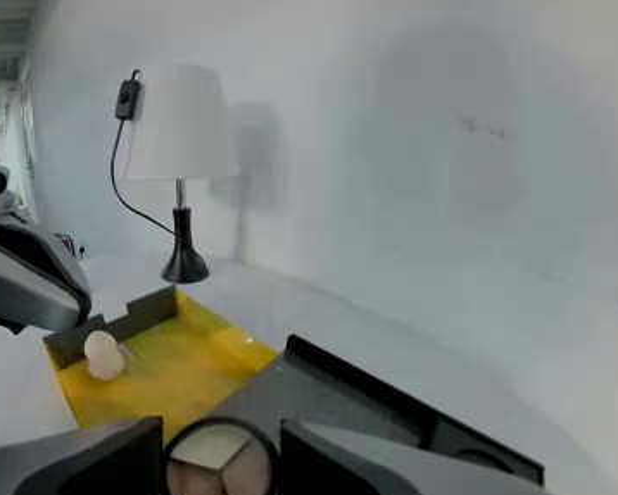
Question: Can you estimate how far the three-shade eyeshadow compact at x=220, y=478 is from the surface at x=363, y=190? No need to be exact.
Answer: 17 inches

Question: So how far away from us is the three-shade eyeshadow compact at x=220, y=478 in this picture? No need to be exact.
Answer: 3 inches

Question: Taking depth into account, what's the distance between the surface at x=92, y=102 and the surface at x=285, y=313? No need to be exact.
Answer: 49 inches

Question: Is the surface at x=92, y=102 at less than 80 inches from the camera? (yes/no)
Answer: yes

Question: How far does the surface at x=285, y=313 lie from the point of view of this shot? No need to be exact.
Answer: 16 inches

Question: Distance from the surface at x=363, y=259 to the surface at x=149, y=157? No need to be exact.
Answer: 15 inches

